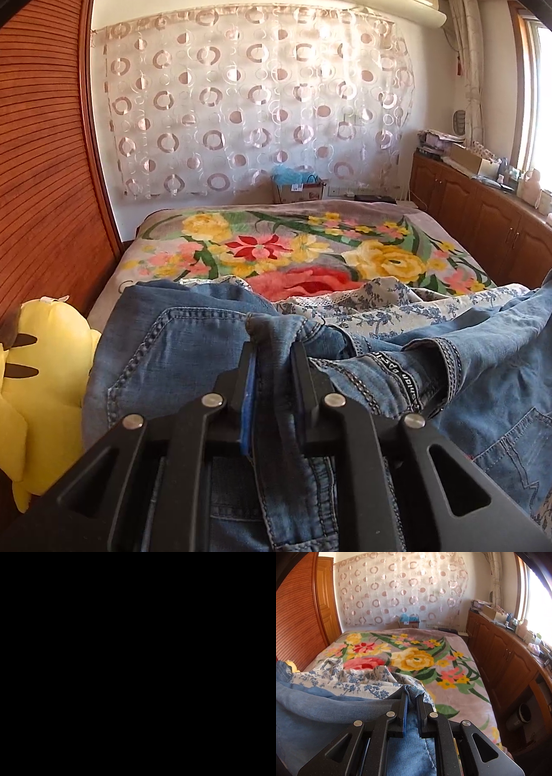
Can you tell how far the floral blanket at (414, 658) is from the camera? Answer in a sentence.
In this image, the depth of the floral blanket at (414, 658) is roughly 75.5 cm.
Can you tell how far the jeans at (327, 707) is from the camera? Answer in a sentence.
In this image, the depth of the jeans at (327, 707) is roughly 13.0 cm.
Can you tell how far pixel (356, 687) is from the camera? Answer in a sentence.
In this image, the depth of pixel (356, 687) is roughly 21.9 cm.
